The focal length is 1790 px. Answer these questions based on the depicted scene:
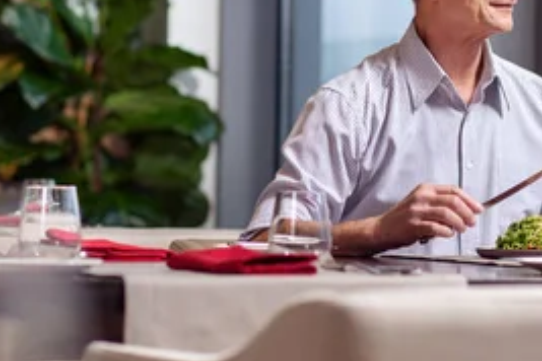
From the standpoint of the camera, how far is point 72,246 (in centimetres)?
257

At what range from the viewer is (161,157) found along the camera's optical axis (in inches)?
259

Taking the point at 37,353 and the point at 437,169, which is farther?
the point at 437,169

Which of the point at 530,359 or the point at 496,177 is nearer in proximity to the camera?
the point at 530,359

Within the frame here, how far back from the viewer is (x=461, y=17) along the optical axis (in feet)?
11.6

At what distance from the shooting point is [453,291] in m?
1.90

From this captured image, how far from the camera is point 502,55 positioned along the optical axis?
5652mm

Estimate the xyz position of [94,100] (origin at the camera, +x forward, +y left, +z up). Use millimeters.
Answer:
(6784, 664, 302)

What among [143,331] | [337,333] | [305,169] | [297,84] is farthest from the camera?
[297,84]

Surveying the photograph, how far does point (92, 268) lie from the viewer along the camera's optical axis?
7.92ft

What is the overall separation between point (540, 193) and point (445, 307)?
1.74 metres

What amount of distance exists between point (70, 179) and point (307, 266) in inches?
170

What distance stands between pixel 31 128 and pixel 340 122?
355 cm

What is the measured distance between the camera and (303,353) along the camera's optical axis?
6.04ft

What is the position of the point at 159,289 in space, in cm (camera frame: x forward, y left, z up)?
(224, 14, -14)

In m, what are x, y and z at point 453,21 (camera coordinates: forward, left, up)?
(3.55, -0.36, 0.32)

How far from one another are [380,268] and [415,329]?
0.69 metres

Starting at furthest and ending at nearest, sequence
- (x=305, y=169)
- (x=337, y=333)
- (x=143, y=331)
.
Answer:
(x=305, y=169) > (x=143, y=331) > (x=337, y=333)

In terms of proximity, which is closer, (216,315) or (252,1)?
(216,315)

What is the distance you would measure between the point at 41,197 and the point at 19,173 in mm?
4420

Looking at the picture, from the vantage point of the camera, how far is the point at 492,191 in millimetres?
3474

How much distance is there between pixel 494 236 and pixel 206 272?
3.84 feet

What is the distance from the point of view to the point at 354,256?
2.98 meters
